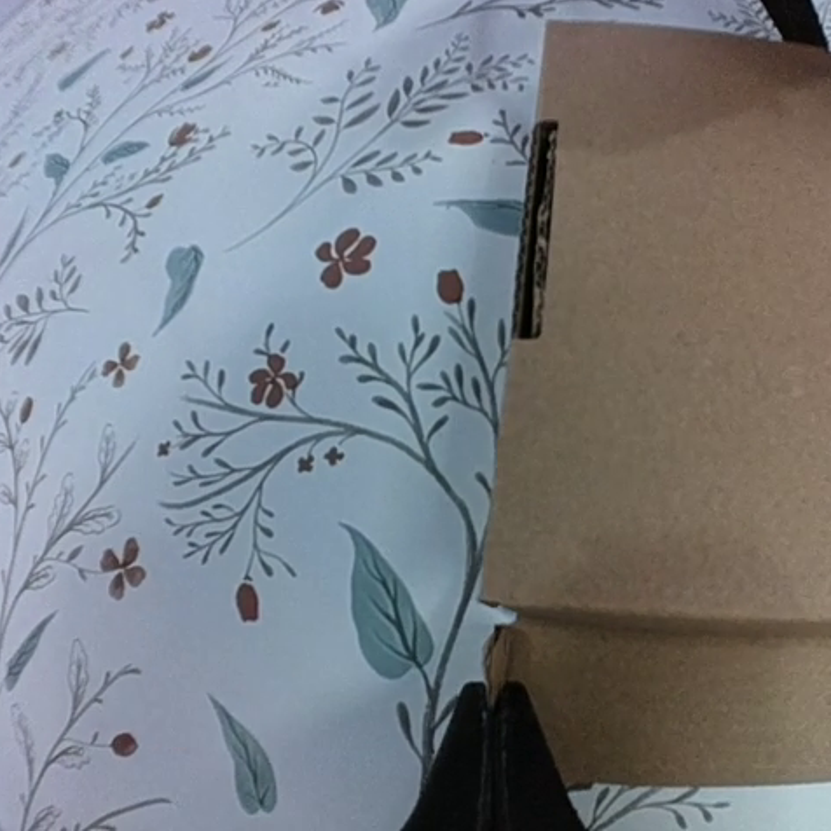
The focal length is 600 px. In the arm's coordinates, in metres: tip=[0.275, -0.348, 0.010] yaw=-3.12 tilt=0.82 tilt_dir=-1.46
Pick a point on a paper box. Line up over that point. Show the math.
Paper box: at (770, 552)
Where the gripper would land: (499, 704)
Gap right in the picture: about 0.043 m
Gap up in the picture: about 0.023 m
Picture right, in the arm's axes = (cos(yaw), sin(yaw)) = (cos(-3.12), sin(-3.12)) = (-1.000, -0.022)
Picture up, in the arm's axes = (-sin(yaw), cos(yaw)) = (0.022, -1.000)
Move = gap right * picture right + gap up * picture up = 0.043 * (-1.000, -0.022) + 0.023 * (0.022, -1.000) = (-0.042, -0.024) m
Goal = tip + move = (0.275, -0.348) + (-0.042, -0.024) = (0.233, -0.372) m
Length of the move = sqrt((-0.042)^2 + (-0.024)^2) = 0.048 m
Lined up before moving (within 0.02 m)? 0.048 >= 0.02, so no
